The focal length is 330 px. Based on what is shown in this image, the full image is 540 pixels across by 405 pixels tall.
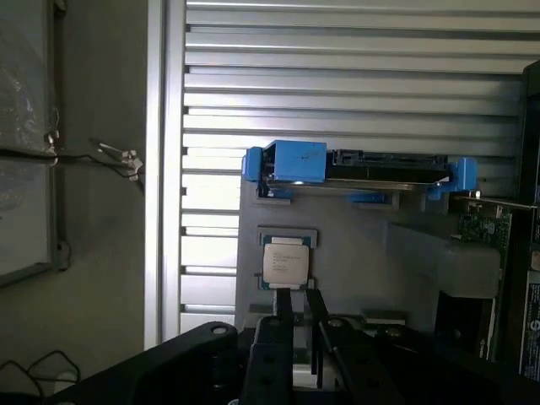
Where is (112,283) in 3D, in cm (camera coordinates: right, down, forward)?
(-55.1, 27.3, 116.2)

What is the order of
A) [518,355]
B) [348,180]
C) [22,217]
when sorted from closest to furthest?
1. [348,180]
2. [518,355]
3. [22,217]

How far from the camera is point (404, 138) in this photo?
12.72 inches

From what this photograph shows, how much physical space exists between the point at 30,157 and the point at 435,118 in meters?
0.500

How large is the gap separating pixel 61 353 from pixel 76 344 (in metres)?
0.069

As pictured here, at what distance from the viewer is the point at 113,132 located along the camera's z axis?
1120 millimetres

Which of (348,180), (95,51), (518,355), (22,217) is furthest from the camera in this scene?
(95,51)

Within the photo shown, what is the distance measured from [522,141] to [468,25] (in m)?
0.121

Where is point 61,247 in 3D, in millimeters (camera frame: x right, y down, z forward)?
(-718, 142, 1135)

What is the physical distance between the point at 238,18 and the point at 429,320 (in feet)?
1.137

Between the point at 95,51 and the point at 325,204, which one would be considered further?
the point at 95,51

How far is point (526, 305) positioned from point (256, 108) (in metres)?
0.319

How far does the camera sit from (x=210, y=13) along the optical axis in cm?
32.2

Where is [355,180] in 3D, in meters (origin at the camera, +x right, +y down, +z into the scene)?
(0.045, -0.013, 0.173)

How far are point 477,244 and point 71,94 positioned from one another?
1288 mm

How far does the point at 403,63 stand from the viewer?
0.319m

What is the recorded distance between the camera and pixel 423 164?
171mm

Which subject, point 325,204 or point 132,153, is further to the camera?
point 132,153

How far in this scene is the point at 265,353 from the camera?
0.088 metres

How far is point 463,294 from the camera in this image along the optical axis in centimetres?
18.6

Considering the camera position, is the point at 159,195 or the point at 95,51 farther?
the point at 95,51

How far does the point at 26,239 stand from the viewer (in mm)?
1037

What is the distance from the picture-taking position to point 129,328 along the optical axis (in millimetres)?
1168
